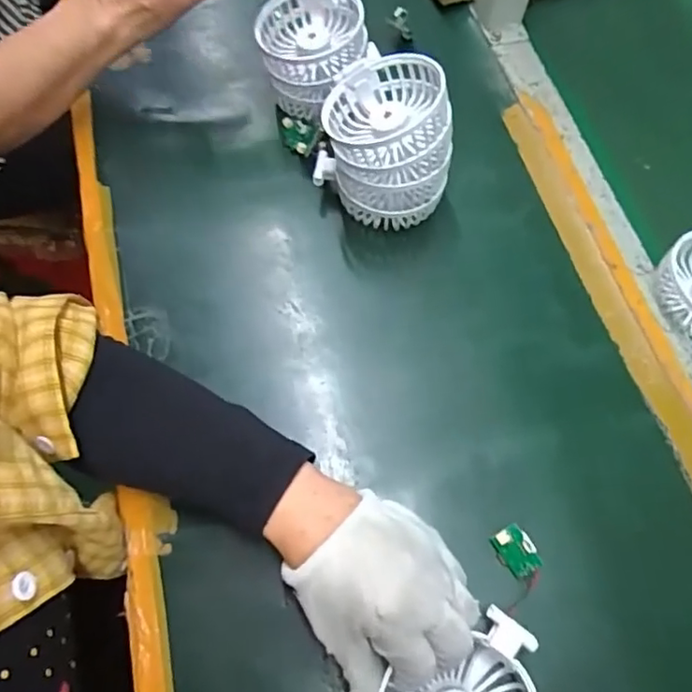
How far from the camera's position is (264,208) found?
0.499 metres

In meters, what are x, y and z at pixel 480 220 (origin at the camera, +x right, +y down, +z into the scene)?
(0.114, -0.107, 0.494)

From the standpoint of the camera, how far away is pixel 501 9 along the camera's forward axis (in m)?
0.565

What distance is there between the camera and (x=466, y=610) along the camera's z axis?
1.049 feet

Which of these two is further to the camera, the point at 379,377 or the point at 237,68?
the point at 237,68

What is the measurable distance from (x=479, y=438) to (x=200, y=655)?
230 mm

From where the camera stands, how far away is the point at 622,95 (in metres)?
0.688

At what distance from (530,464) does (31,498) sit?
30.9cm

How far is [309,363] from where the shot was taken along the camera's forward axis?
1.433 ft

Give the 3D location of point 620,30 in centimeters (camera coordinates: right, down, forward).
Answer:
(30.4, -35.0, 64.6)

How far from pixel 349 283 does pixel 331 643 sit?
0.863 ft

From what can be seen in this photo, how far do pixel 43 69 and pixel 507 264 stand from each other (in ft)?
1.298

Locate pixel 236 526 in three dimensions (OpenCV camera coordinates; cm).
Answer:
(-7.1, 11.6, 37.5)

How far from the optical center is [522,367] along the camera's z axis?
17.22 inches

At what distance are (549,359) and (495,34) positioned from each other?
34.1cm

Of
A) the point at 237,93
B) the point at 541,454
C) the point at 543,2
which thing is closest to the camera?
the point at 541,454

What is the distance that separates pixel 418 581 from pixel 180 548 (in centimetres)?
16.3

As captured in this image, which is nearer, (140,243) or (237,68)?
(140,243)

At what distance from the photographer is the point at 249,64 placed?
56.1 cm

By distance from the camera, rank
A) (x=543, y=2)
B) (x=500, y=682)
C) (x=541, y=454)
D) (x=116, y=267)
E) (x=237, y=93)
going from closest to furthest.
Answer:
(x=500, y=682), (x=541, y=454), (x=116, y=267), (x=237, y=93), (x=543, y=2)

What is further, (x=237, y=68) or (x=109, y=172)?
(x=237, y=68)

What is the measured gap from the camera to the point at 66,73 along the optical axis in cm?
45.7

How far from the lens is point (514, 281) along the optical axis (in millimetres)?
470
